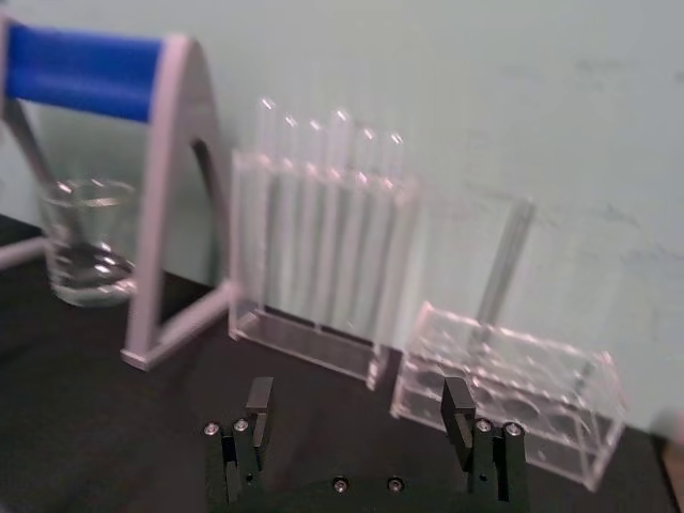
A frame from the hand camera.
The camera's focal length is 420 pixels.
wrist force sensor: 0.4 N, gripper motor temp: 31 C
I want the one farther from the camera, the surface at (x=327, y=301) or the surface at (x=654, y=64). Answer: surface at (x=327, y=301)
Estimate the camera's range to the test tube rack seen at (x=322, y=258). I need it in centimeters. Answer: 43.7
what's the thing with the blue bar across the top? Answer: a light-coloured stand or frame
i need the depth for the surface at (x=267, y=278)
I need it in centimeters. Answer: 47.7
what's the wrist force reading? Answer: The wrist force sensor reads 0.4 N.
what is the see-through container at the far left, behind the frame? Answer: a glass beaker
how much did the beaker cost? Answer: can't tell from a photo
